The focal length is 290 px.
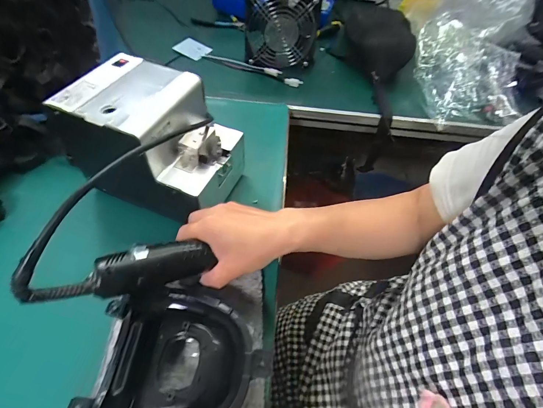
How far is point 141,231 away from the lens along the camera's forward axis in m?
0.420

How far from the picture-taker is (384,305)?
1.194 feet

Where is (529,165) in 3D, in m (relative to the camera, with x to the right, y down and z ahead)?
(0.181, -0.027, 0.206)

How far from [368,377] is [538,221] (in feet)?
0.734

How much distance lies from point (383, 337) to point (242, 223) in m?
0.186

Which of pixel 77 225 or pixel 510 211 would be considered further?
pixel 77 225

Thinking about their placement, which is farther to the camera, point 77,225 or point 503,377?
point 77,225

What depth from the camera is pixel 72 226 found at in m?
0.414

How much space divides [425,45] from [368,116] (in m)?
0.207

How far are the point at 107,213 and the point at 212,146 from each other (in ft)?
0.605

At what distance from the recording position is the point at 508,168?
0.229 metres

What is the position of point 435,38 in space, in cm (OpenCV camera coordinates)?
(34.0, -34.4, 61.1)

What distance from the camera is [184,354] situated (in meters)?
0.278

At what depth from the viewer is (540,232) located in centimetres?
19.5

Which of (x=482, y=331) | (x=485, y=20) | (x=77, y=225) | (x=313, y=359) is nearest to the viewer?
(x=482, y=331)

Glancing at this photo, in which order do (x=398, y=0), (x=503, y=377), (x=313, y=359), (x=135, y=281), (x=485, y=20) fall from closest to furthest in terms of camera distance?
1. (x=503, y=377)
2. (x=135, y=281)
3. (x=313, y=359)
4. (x=485, y=20)
5. (x=398, y=0)

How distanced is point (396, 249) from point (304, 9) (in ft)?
1.613

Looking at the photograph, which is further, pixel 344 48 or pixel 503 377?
pixel 344 48

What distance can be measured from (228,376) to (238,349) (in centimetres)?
2.3

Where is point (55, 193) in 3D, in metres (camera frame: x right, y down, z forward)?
(-0.313, -0.015, 0.425)

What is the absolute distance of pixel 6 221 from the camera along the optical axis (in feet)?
1.277

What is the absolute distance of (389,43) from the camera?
654mm

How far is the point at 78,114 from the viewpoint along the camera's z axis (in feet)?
0.978
